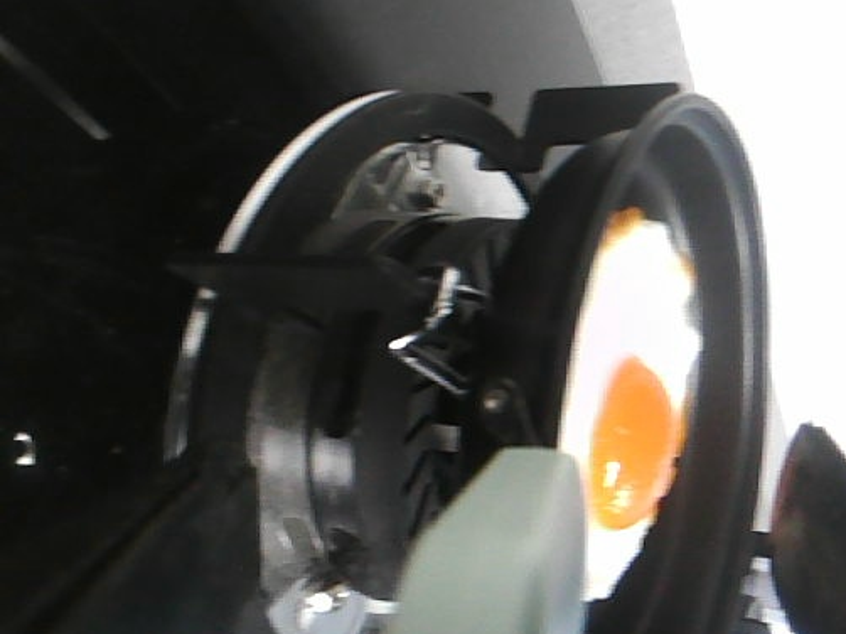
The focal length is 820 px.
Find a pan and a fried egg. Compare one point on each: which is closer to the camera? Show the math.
Pan: pixel (723, 412), depth ~ 27.8 cm
Fried egg: pixel (639, 402), depth ~ 21.9 cm
Comparison: 21.9 < 27.8
Closer to the camera: fried egg
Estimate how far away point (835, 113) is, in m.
0.46
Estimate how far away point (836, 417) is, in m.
0.81
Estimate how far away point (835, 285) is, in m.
0.61
